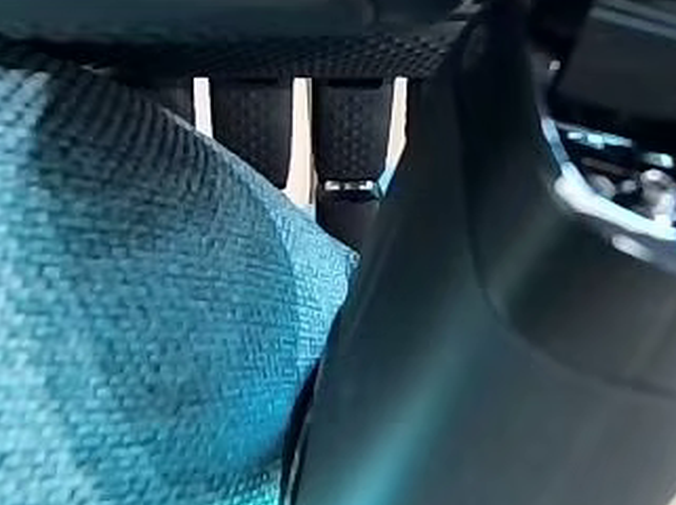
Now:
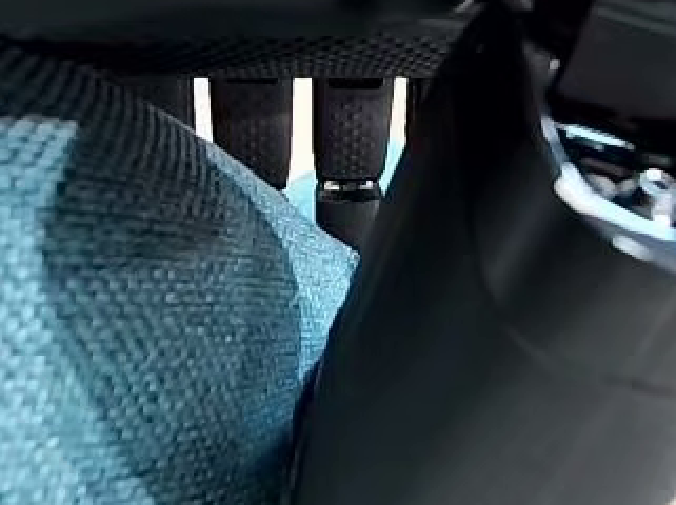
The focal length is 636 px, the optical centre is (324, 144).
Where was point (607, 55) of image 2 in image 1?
on the gripper
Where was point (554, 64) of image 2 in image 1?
on the gripper
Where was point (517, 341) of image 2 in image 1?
on the gripper
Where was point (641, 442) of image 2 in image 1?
on the gripper
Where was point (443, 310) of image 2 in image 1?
on the gripper
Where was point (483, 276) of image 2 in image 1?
on the gripper
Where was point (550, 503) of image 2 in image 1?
on the gripper
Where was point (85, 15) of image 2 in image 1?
on the gripper
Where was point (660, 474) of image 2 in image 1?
on the gripper
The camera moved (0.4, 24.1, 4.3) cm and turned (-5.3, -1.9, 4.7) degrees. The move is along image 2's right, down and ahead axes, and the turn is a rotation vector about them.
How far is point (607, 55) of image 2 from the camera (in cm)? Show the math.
Same point in image 1: it moves with the camera, so can't triangulate
Depth ≈ 6.0 cm
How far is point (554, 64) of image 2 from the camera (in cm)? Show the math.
Same point in image 1: it moves with the camera, so can't triangulate
Depth ≈ 6.2 cm
